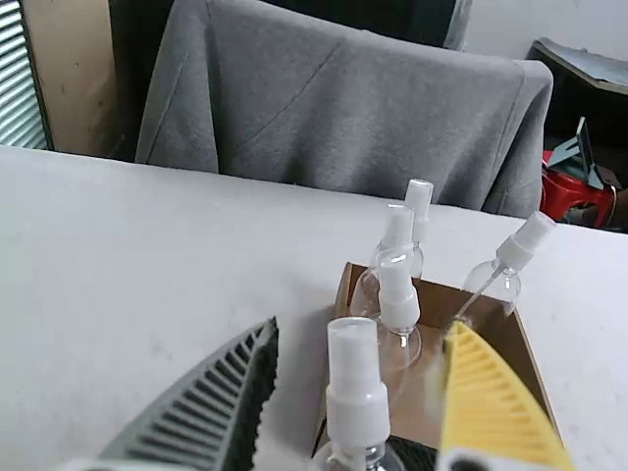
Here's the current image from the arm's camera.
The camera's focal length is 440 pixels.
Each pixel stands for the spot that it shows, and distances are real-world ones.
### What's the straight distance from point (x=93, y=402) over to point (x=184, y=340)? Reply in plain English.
About 8.5 centimeters, straight-line.

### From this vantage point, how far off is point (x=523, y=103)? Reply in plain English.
Somewhere near 63.0 centimeters.

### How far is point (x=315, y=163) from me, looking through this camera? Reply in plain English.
The camera is 66.6 centimeters from point (x=315, y=163).

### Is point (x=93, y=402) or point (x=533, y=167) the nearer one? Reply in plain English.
I'd say point (x=93, y=402).

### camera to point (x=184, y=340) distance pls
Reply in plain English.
Around 39.8 centimeters.

